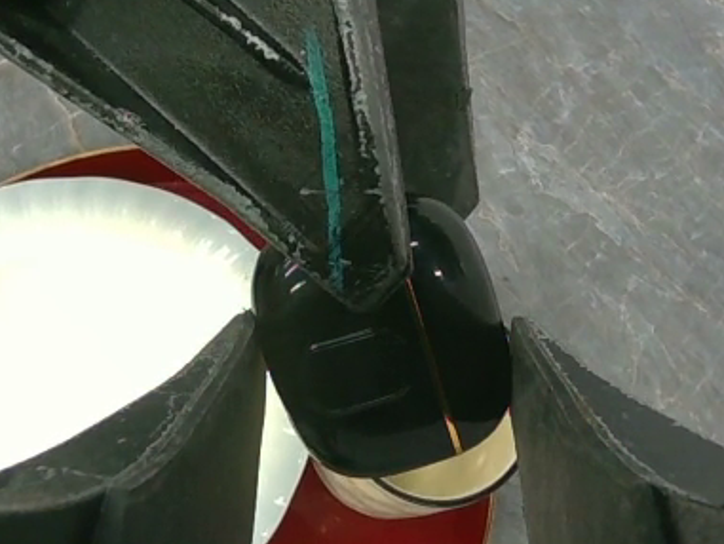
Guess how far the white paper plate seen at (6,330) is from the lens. I'd say 13.6 in.
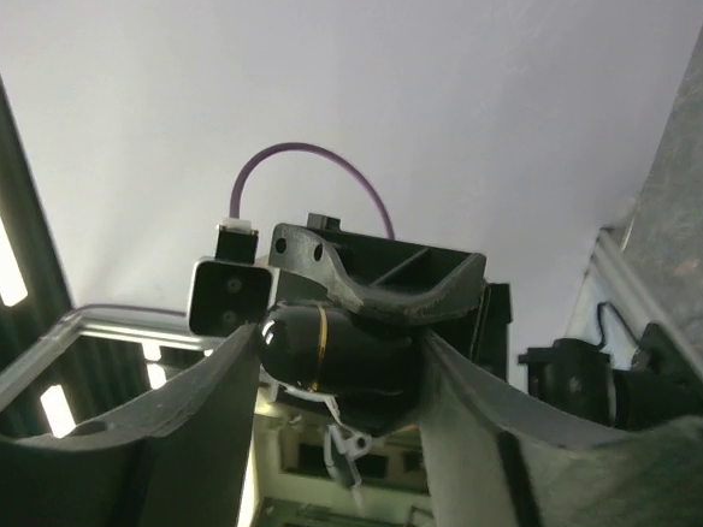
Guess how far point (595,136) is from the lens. I'd say 24.8 in.
